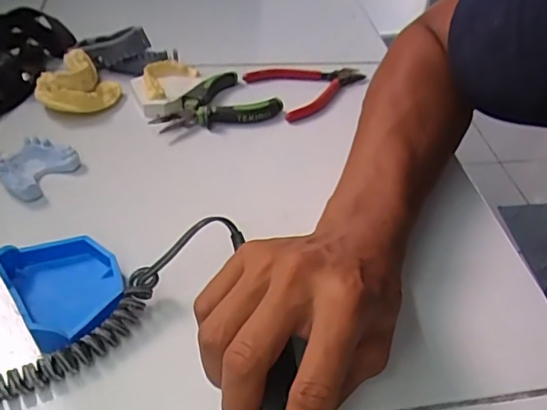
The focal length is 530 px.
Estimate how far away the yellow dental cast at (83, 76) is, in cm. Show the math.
Edge pixels: (65, 54), (116, 103)
True size parallel to the image plane ≈ 6.5 cm
Apparent size = √((116 - 65)² + (103 - 54)²) = 71 px
Distance from the camera = focal length · true size / apparent size = 530 · 6.5 / 71 = 48.5 cm
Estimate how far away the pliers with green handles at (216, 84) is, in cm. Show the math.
Edge pixels: (148, 122), (283, 103)
True size parallel to the image plane ≈ 12.7 cm
Apparent size = √((283 - 148)² + (122 - 103)²) = 136 px
Distance from the camera = focal length · true size / apparent size = 530 · 12.7 / 136 = 49.5 cm
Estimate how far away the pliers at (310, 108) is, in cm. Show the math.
Edge pixels: (242, 78), (365, 78)
True size parallel to the image plane ≈ 12.7 cm
Apparent size = 365 - 242 = 123 px
Distance from the camera = focal length · true size / apparent size = 530 · 12.7 / 123 = 54.7 cm
